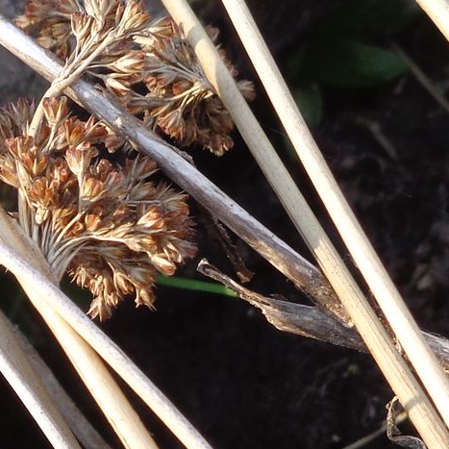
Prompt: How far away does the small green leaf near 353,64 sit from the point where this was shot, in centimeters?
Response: 14.6 cm.

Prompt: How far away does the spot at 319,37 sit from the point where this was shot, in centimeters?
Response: 14.7 cm.

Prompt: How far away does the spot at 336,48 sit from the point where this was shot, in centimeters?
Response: 14.6 cm.

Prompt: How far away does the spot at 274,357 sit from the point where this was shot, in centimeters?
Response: 14.2 cm.

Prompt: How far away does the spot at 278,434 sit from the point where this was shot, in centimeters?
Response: 14.0 cm.

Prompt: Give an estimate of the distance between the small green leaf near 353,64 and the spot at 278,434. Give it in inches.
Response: 1.7 in.

